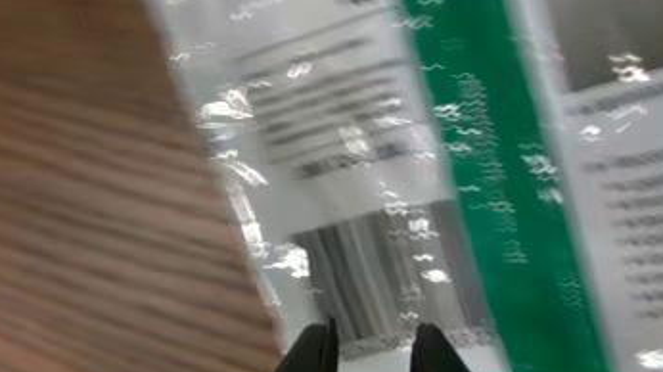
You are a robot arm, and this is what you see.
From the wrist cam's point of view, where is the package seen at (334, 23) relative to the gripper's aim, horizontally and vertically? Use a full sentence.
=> Aiming the tool tip at the package seen at (334, 23) without moving forward requires 8 mm to the left and 37 mm up.
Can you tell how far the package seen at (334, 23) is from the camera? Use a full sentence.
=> The package seen at (334, 23) lies at roughly 128 mm from the camera.
